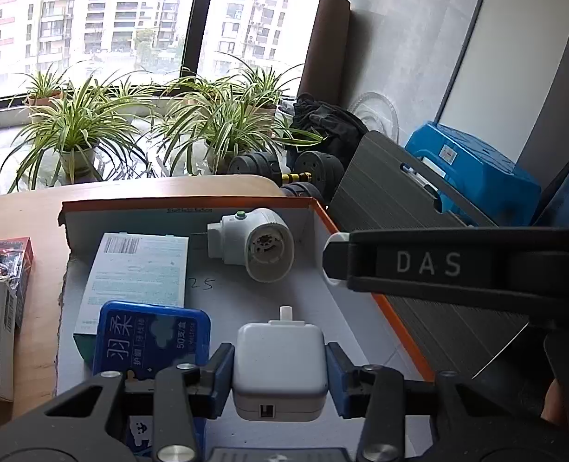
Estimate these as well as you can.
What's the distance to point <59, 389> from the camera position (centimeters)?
about 16.2 cm
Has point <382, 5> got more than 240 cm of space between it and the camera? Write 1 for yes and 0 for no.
0
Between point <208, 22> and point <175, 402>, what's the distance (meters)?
about 1.814 m
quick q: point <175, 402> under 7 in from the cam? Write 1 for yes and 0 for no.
1
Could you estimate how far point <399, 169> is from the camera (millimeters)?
about 733 mm
